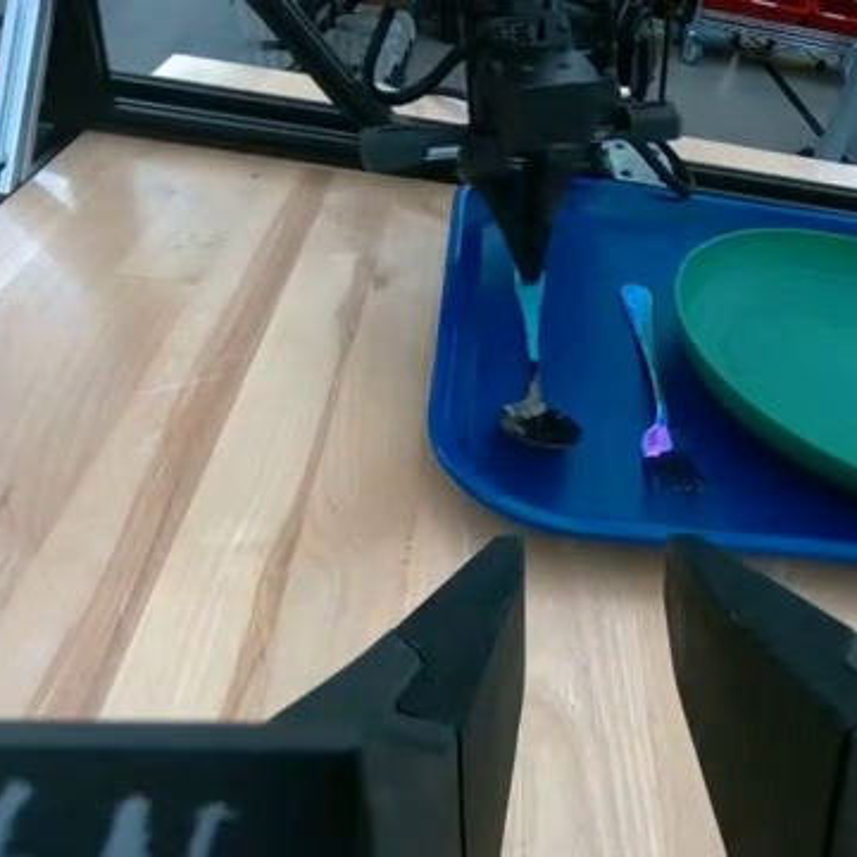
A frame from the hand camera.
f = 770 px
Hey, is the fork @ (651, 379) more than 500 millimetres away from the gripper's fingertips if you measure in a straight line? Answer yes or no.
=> No
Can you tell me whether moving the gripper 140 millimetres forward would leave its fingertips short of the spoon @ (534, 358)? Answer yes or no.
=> Yes
